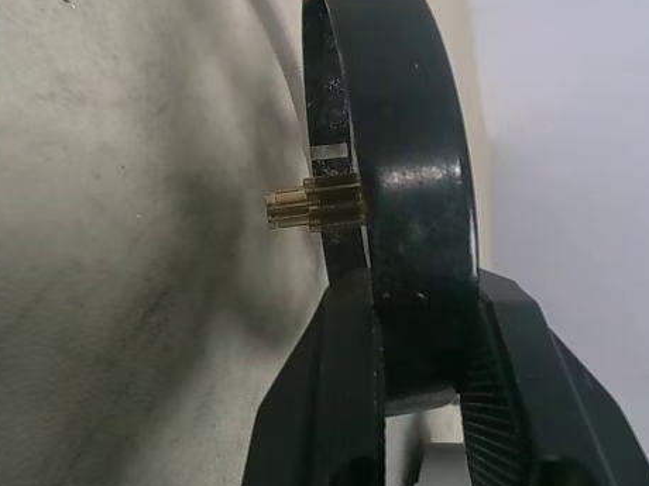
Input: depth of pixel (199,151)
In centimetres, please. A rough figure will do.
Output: approx. 11 centimetres
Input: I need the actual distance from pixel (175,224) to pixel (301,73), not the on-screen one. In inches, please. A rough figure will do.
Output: approx. 3 inches
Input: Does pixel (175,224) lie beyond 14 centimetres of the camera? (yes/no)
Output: no
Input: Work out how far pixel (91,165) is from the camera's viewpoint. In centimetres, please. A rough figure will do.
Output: approx. 8 centimetres
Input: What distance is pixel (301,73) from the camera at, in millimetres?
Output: approx. 156 millimetres
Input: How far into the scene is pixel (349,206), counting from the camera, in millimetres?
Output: approx. 106 millimetres
